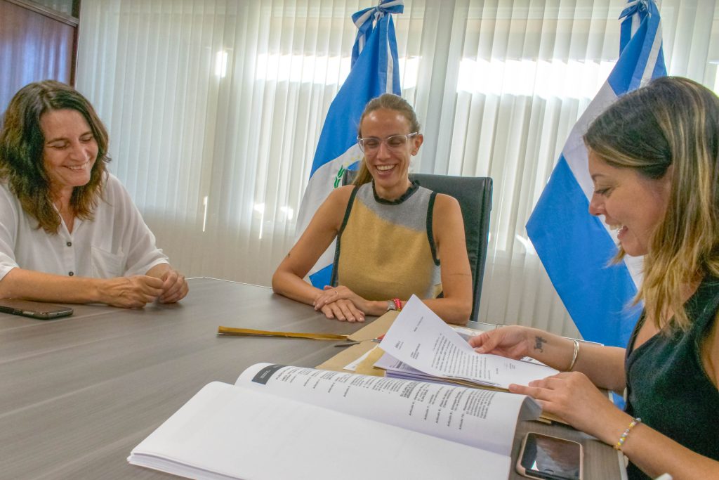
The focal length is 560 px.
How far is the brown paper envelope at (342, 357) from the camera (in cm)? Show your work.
Edge pixels: (315, 368), (377, 344)
Real span ≈ 11.4 cm
Span in the image = sqrt((377 - 315)^2 + (368 - 344)^2) = 66 px
Distance from the camera = focal length * real span / span in the image = 560 * 11.4 / 66 = 96.7 cm
